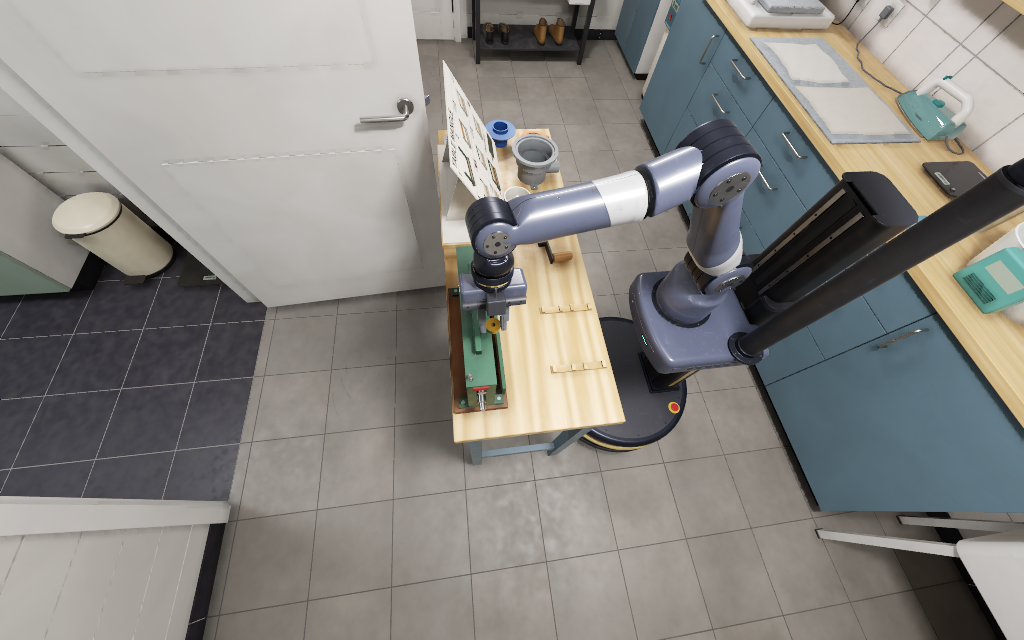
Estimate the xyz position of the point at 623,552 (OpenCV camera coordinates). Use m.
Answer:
(0.456, 0.950, 1.484)

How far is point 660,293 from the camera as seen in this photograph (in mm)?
957

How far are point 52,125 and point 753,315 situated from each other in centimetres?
198.8

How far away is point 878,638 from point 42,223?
3.915 meters

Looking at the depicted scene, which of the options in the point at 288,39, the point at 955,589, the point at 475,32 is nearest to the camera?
the point at 288,39

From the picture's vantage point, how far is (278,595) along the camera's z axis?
1340 mm

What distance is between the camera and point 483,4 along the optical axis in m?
2.989

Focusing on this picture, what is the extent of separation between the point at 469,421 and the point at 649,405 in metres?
0.922

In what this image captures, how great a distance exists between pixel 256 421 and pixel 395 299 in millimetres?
827

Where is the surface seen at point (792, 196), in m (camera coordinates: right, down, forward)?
(1.185, -0.522, 1.534)

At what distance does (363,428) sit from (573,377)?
3.652ft

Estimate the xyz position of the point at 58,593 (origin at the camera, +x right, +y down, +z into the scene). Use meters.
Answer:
(-1.075, 0.648, 0.860)

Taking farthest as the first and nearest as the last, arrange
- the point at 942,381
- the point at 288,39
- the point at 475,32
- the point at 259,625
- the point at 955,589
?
the point at 475,32, the point at 955,589, the point at 259,625, the point at 942,381, the point at 288,39

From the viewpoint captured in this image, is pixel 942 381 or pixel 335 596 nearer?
pixel 942 381

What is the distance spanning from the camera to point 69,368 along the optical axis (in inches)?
65.16

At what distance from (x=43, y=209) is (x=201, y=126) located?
1.372 m

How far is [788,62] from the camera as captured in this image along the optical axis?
1.592 metres

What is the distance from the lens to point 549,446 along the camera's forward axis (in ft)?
4.823

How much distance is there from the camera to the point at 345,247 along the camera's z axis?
61.68 inches

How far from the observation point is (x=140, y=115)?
0.976m

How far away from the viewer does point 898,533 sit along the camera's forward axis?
1.593 m

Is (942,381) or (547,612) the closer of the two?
(942,381)

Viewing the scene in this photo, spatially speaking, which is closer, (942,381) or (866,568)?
(942,381)
